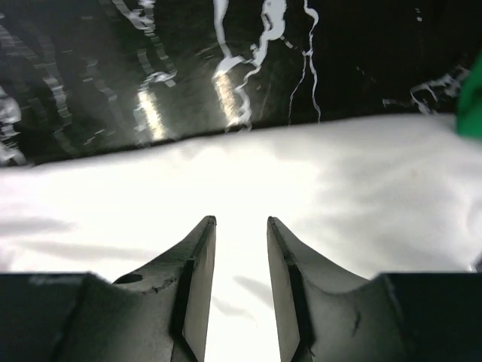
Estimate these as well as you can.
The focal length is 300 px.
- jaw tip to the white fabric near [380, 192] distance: 3.6 inches.
